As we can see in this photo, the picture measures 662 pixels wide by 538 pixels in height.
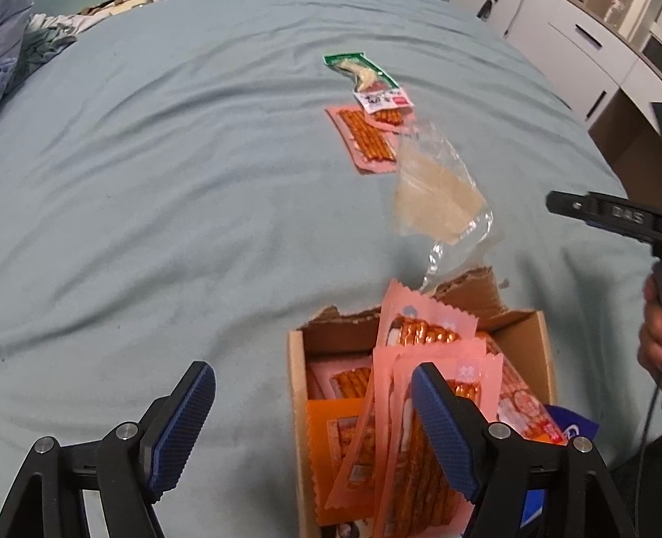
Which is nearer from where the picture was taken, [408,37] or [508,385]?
[508,385]

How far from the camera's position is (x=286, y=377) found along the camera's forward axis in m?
0.217

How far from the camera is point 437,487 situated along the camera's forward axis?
0.373ft

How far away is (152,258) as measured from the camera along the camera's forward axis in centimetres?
24.0

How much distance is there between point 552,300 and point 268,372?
285mm

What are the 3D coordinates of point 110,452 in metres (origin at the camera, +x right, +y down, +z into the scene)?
(-0.055, 0.046, 0.056)

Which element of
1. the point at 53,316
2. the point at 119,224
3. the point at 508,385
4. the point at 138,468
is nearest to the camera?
the point at 138,468

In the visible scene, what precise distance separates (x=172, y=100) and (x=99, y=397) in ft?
1.150

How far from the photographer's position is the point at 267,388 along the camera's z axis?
21.2 centimetres

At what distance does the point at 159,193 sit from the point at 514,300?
1.164ft

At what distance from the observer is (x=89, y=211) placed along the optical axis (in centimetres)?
25.2

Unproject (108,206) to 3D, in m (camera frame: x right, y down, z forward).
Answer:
(-0.221, -0.066, 0.257)

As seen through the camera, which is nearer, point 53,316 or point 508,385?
point 508,385

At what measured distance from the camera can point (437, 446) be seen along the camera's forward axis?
0.083 metres

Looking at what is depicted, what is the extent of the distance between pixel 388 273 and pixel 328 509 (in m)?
0.187

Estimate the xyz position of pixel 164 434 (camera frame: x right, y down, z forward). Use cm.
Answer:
(-4.3, 4.3, 6.7)

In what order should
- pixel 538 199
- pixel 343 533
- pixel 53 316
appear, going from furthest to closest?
pixel 538 199 → pixel 53 316 → pixel 343 533

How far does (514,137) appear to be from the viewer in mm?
380

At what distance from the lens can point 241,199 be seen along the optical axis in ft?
0.904

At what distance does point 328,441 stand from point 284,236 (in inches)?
6.80

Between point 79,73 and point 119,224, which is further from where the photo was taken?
point 79,73

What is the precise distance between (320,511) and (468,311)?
0.137 m

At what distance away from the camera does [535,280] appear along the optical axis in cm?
27.9
